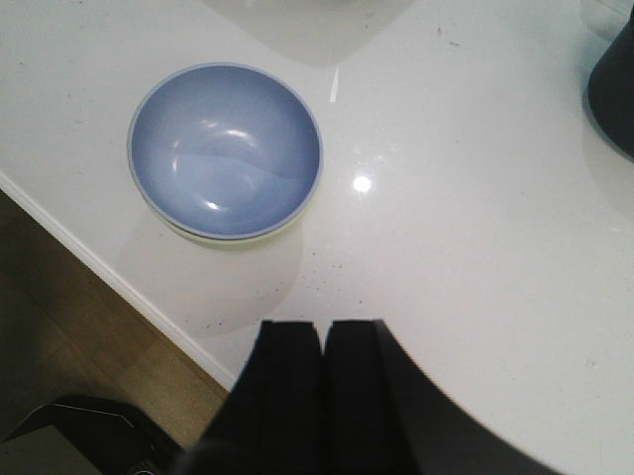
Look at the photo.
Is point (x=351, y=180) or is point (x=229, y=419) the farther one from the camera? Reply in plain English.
Point (x=351, y=180), I'd say.

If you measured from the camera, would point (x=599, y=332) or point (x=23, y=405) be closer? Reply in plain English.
I'd say point (x=599, y=332).

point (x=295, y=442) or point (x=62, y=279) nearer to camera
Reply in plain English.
Looks like point (x=295, y=442).

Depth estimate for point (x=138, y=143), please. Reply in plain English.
It's about 33.9 cm away.

